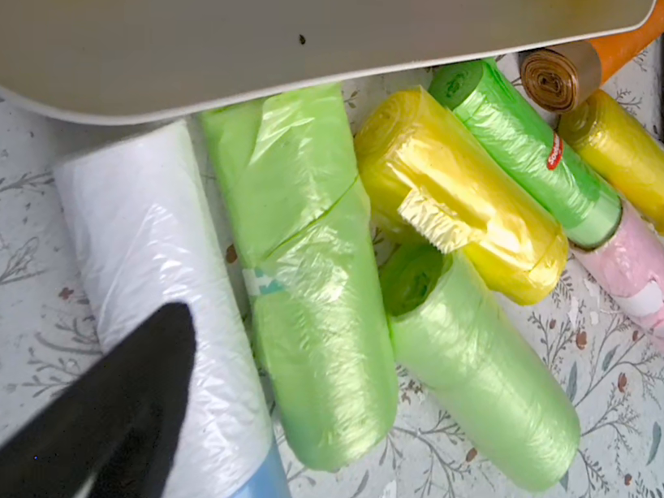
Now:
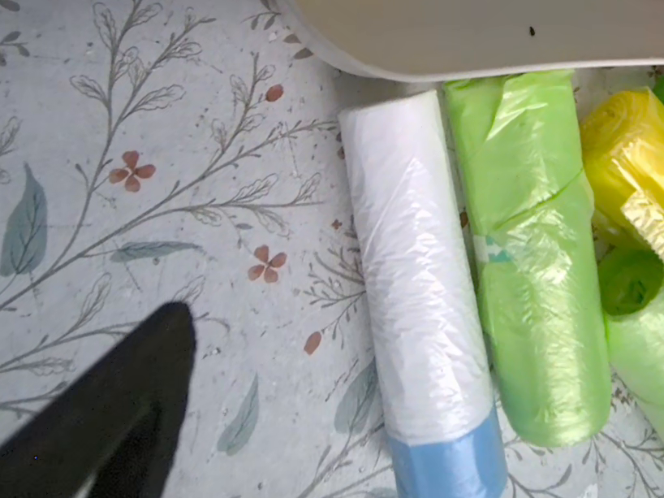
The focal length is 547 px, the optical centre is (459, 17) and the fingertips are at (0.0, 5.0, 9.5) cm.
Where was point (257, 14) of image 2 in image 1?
out of view
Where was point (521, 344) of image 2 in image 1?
[300, 372]
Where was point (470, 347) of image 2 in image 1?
[239, 394]
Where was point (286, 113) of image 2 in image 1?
out of view
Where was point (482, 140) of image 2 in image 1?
[244, 166]
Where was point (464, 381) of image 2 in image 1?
[233, 433]
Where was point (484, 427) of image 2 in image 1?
[261, 473]
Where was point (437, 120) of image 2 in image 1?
[185, 154]
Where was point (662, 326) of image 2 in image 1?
[442, 315]
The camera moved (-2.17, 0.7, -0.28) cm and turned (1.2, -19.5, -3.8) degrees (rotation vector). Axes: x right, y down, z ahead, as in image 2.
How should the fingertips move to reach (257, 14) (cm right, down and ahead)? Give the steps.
Match in image 1: out of view, so can't triangulate
Depth ≈ 23.4 cm
Right of the camera = (x - centre x) · depth / focal length = (257 - 459) · 23.4 / 547 = -8.6 cm
Down from the camera = (y - centre y) · depth / focal length = (14 - 17) · 23.4 / 547 = -0.1 cm
Offset = (right, down, depth) - fingertips = (-8.6, -0.1, 23.4) - (0.0, 5.0, 9.5) = (-8.6, -5.1, 13.9) cm
Would closing now pinch that exact spot? no
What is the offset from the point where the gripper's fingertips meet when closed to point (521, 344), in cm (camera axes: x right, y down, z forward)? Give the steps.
Match in image 1: (300, 372)
Lens distortion: small
Corrected for the turn = (300, 372) rotated by (-1.2, 19.5, 3.8) degrees = (467, 367)
Disparity in x = 467 - 521 = -54 px
Pixels from centre = 467 - 459 = 8 px
Depth = (focal length · move right - pixels from centre · move ahead) / disparity = (547 · (-2.17) - 8 · (-0.28)) / (-54) = (-1186.99 - (-2.24)) / (-54) = -1184.75 / (-54) = 21.9 cm
Right of the camera ≈ 2.5 cm
Down from the camera ≈ 12.2 cm
Offset = (right, down, depth) - fingertips = (2.5, 12.2, 21.9) - (0.0, 5.0, 9.5) = (2.5, 7.2, 12.4) cm
Would closing now pinch that exact spot? no
